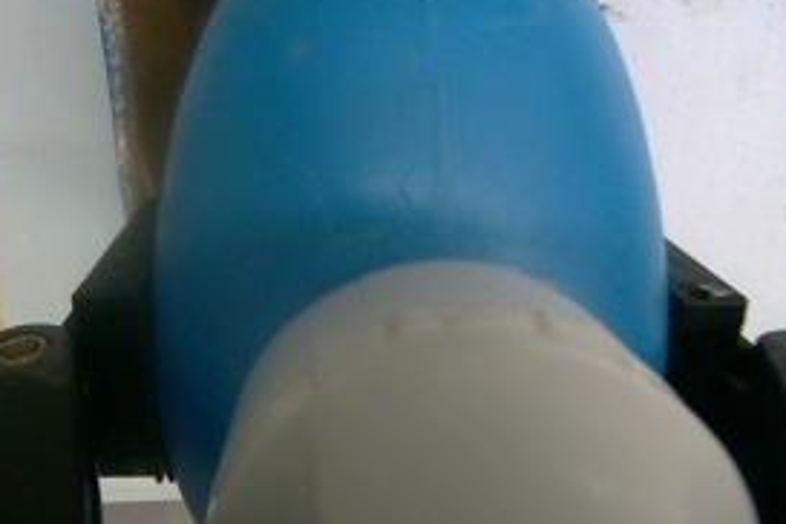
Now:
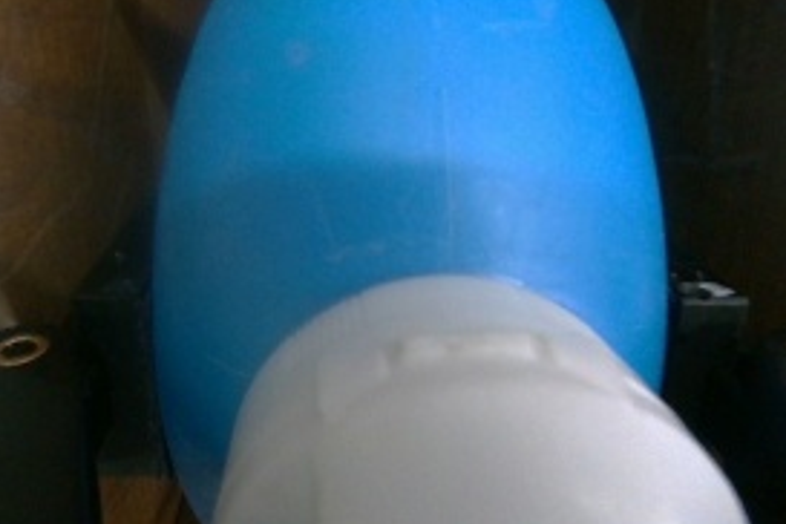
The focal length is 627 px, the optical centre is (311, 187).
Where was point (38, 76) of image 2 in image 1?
[162, 67]
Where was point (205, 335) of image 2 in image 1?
moved
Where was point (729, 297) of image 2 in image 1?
on the gripper
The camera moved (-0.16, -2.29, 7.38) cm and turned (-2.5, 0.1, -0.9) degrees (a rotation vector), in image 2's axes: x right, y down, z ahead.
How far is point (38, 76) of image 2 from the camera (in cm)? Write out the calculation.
In image 1: (162, 67)
Lens distortion: small
With the camera's turn undone = (162, 67) rotated by (2.5, -0.1, 0.9) degrees = (162, 36)
Parallax in x = 162 - 38 = 124 px
Pixels from centre = 162 - 311 = -149 px
Depth = (focal length × move right - pixels from centre × move ahead) / parallax = (627 × (-0.16) - (-149) × 7.38) / 124 = (-100.32 - (-1099.62)) / 124 = 999.3 / 124 = 8.1 cm
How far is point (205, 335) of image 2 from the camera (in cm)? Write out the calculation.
In image 1: it moved, so can't triangulate
Depth by eye ≈ 7.6 cm
